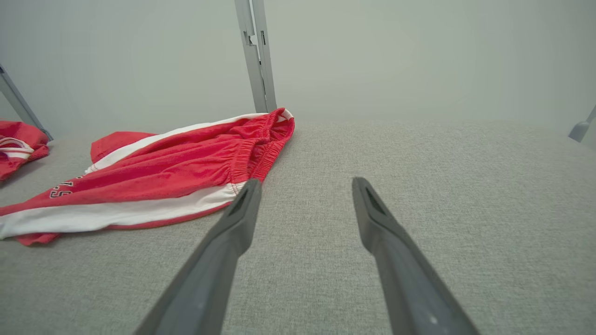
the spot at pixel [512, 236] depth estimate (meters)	0.200
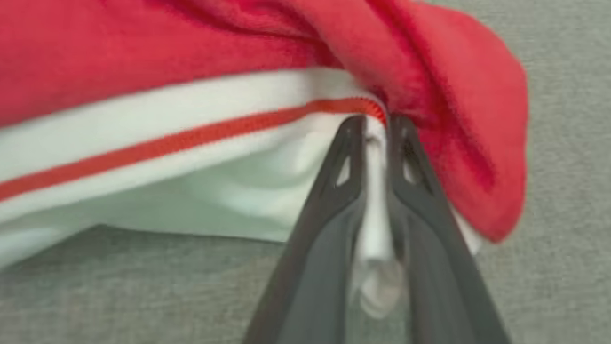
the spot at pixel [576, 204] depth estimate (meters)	0.138
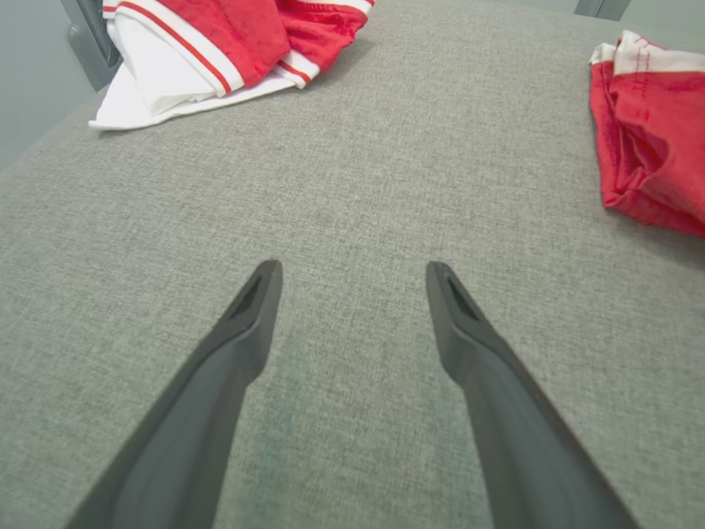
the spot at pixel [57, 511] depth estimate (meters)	0.103
